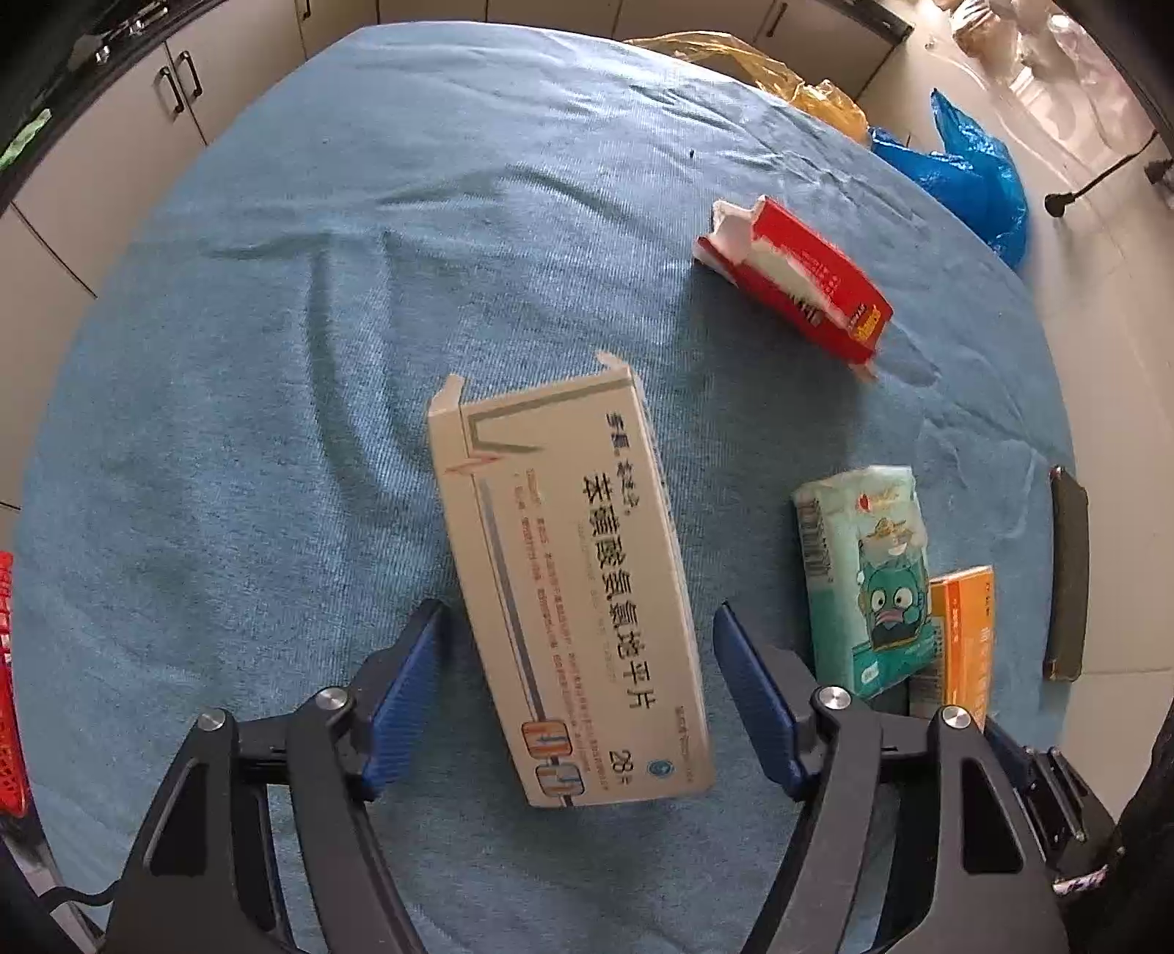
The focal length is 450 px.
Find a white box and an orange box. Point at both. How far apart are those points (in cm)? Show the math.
White box: at (552, 485), depth ≈ 9.7 cm
Orange box: at (960, 597), depth ≈ 12.9 cm
Difference in the image plane ≈ 16.1 cm
Depth difference = 12.9 - 9.7 = 3.2 cm
Distance = sqrt(difference in the image plane^2 + depth difference^2) = sqrt(16.1^2 + 3.2^2) = 16.4 cm
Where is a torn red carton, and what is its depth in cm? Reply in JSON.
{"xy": [764, 249], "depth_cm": 13.6}
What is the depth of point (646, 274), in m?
0.16
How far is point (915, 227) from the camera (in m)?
0.22
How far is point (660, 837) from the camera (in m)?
0.12
